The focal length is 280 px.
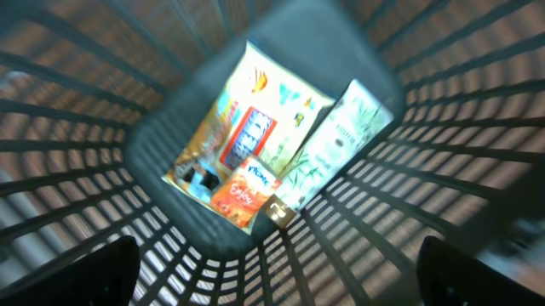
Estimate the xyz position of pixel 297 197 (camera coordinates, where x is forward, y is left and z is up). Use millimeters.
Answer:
(344, -30, -55)

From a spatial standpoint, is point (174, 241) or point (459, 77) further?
point (174, 241)

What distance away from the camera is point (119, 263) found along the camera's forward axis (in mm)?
83

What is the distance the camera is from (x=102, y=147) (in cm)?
32.2

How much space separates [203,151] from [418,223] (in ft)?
0.849

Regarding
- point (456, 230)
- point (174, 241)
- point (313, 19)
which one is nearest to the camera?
point (456, 230)

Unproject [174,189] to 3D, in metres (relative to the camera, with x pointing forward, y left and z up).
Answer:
(0.381, 0.136, -0.050)

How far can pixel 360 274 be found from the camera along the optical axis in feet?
0.667

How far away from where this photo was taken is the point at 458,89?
0.291 m

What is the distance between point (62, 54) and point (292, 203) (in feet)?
0.868

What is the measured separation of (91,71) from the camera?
235 millimetres

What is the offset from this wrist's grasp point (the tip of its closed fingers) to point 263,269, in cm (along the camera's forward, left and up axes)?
(21.4, 1.0, -9.7)

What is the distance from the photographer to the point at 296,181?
347 millimetres

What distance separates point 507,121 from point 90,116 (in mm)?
383

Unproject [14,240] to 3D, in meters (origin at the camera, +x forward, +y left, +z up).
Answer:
(0.196, 0.185, -0.062)

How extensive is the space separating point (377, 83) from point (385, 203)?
195 millimetres

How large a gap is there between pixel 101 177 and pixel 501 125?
1.285ft

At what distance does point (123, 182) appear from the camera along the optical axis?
1.103ft

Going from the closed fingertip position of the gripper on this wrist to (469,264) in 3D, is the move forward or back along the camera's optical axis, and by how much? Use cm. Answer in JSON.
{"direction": "back", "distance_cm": 2.3}

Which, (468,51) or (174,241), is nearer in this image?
(468,51)

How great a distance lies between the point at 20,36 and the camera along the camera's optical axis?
0.167 meters

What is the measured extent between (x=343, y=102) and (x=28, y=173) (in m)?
0.341

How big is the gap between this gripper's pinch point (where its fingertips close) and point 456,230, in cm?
14.6

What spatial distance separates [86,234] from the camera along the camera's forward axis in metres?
0.245

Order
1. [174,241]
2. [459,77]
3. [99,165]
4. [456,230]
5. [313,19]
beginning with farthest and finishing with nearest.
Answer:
[313,19] > [174,241] > [99,165] > [459,77] > [456,230]

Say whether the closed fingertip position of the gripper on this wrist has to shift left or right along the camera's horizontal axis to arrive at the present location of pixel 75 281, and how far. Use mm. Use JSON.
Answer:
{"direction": "left", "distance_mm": 47}

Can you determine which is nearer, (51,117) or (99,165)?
(51,117)
